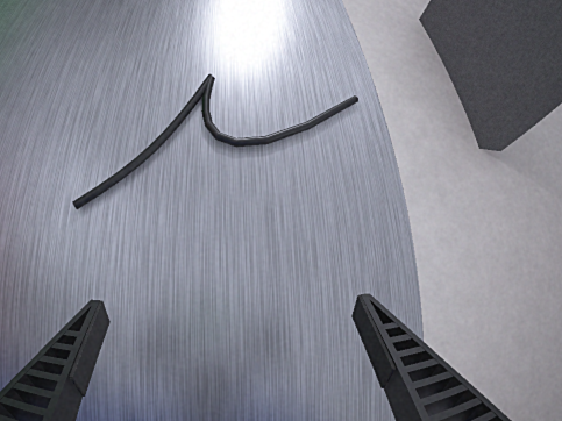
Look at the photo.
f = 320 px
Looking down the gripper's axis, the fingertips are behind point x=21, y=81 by 7in.
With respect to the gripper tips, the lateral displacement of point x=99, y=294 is 3in left.
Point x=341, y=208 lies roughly 5in from the fingertips.
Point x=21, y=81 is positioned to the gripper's left.
